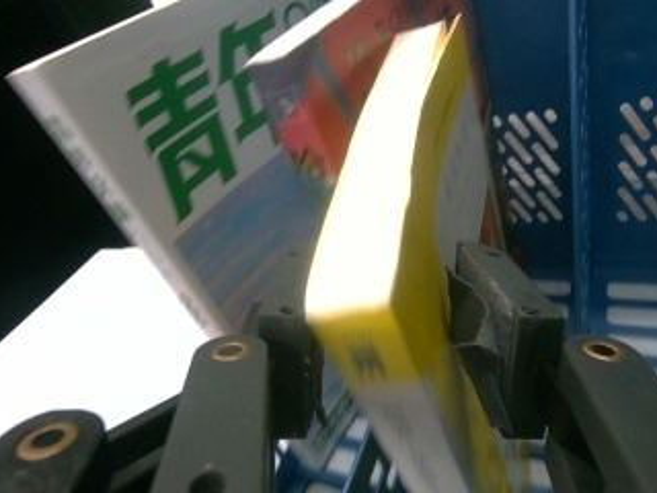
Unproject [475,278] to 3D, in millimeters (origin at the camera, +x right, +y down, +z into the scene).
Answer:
(29, 6, 88)

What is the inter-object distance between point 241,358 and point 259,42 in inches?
6.71

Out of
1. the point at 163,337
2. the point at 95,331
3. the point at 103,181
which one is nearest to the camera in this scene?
the point at 103,181

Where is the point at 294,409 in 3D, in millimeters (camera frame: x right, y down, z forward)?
(-6, 28, 76)

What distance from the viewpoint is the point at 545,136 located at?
0.277m

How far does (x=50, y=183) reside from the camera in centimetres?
133.3

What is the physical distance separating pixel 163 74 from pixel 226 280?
89 mm

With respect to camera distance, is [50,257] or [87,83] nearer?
[87,83]

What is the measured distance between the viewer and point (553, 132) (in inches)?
10.74

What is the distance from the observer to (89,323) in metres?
0.530

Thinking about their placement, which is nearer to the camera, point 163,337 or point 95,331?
point 163,337

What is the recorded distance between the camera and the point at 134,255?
0.628m

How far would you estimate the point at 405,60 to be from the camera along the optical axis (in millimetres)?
153

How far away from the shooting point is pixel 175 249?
0.601 ft

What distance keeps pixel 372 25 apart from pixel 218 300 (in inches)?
5.10

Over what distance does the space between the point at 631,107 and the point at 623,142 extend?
0.072 feet

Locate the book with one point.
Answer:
(387, 206)

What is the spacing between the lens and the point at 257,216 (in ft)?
0.709
